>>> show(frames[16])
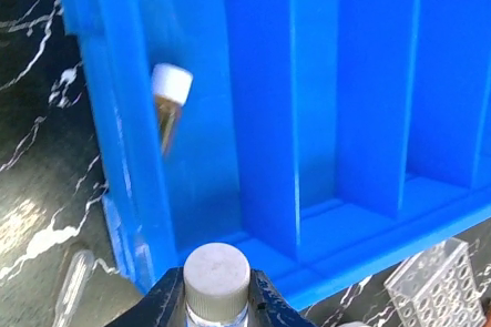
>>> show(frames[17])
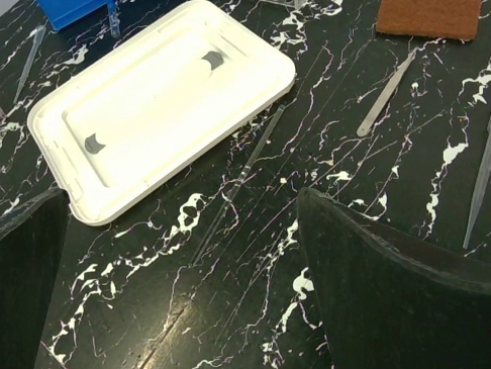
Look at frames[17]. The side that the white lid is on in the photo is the left.
